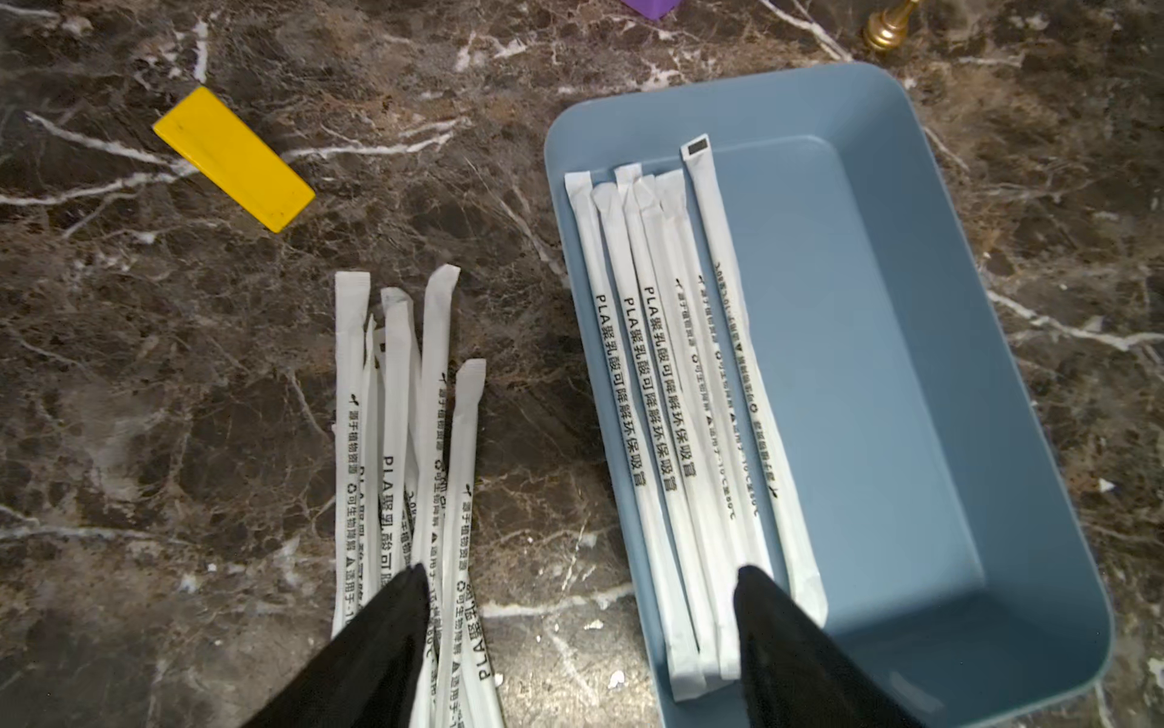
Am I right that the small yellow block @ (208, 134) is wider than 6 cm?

No.

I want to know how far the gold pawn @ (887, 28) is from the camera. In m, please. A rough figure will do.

About 0.25 m.

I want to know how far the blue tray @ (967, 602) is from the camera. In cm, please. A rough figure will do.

About 20 cm.

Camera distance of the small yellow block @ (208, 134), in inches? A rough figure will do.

About 7 in.

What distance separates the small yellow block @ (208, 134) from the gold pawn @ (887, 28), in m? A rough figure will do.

About 0.38 m.

